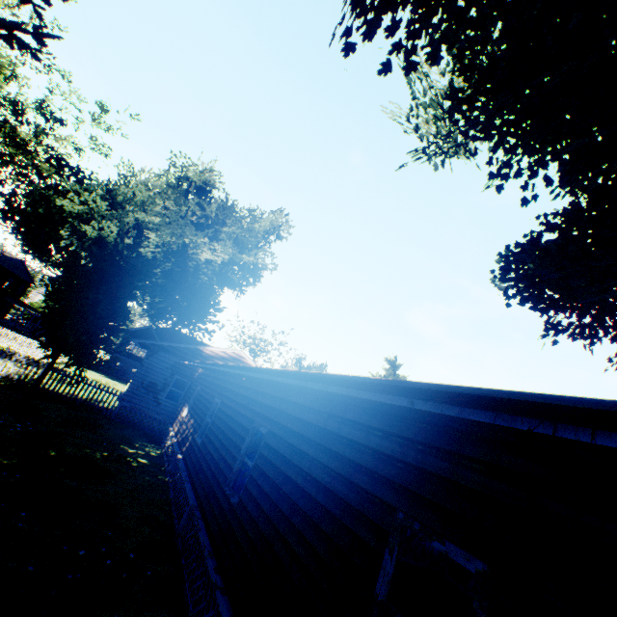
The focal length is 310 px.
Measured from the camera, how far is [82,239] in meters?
31.0

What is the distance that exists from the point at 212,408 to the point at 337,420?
842 cm

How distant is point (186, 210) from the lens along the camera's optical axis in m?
39.3

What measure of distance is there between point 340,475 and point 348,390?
1996 millimetres

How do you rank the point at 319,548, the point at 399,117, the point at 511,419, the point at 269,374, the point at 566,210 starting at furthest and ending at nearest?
1. the point at 566,210
2. the point at 399,117
3. the point at 269,374
4. the point at 319,548
5. the point at 511,419

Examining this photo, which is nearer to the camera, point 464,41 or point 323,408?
point 323,408

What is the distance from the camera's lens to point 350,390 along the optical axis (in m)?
2.90

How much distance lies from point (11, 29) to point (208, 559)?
586 inches

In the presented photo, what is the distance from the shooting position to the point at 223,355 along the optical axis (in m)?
21.1

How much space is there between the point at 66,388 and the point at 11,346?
1575cm

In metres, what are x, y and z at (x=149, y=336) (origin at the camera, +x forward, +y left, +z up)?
(47.12, 24.23, -4.34)

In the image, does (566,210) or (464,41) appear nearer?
(464,41)

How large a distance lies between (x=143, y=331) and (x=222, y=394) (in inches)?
1635

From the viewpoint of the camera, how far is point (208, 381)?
14781 mm

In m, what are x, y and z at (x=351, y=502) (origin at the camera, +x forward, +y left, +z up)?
(3.84, -0.53, -2.42)

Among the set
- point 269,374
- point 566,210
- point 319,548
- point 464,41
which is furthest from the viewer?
point 566,210

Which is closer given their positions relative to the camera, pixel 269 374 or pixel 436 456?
pixel 436 456

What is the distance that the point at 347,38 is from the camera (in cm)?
429

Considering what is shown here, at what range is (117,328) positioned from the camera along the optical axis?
13445 millimetres

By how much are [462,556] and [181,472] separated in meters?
10.2

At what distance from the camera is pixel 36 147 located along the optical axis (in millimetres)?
30969

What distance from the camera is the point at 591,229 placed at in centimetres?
1698

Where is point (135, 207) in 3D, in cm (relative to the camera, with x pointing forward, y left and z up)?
(3534, 1983, 1154)
